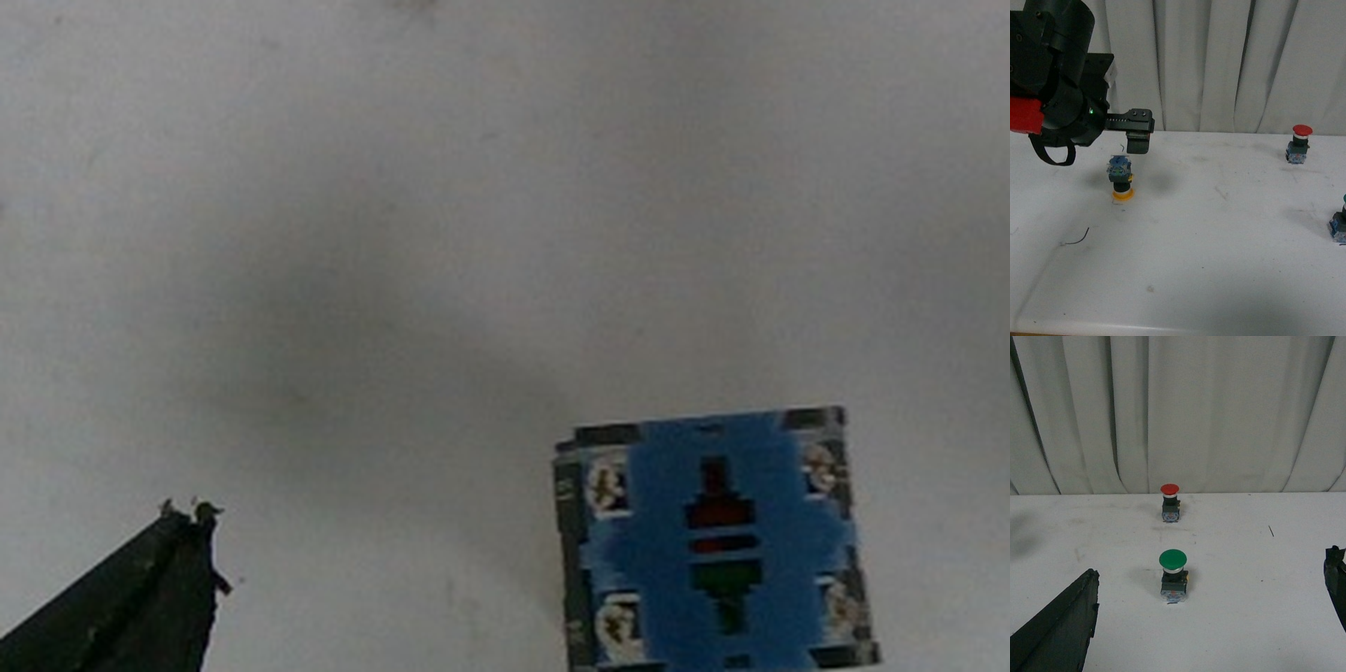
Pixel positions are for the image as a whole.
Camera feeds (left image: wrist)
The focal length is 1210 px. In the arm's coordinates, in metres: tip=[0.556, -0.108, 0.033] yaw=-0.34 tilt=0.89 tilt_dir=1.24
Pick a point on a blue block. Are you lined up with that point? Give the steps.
Blue block: at (717, 546)
Where the gripper would land if it went straight down: (656, 572)
Offset right in the image ~ 0.007 m
Offset up in the image ~ 0.004 m
Image right, in the arm's axes = (cos(yaw), sin(yaw)) = (cos(-0.34), sin(-0.34)) = (0.943, -0.333)
Image up, in the arm's axes = (-sin(yaw), cos(yaw)) = (0.333, 0.943)
Move = offset right * image right + offset up * image up = 0.007 * (0.943, -0.333) + 0.004 * (0.333, 0.943) = (0.008, 0.001) m
Target = tip + move = (0.556, -0.108) + (0.008, 0.001) = (0.564, -0.107) m
Distance to move = sqrt(0.008**2 + 0.001**2) = 0.008 m
Lined up (within 0.02 m)? 0.008 < 0.02, so yes
